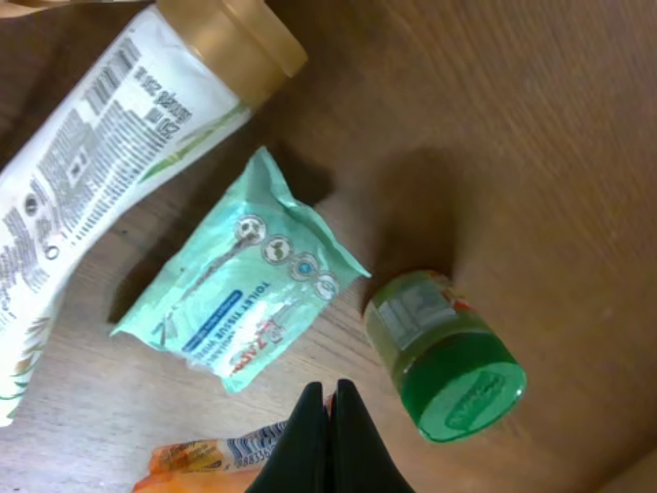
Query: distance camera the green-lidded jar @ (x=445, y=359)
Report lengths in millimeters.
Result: 231 millimeters
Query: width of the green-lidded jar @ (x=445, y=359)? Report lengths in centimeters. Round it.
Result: 6 centimeters
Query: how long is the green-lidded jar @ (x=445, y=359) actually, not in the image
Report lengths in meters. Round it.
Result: 0.10 meters
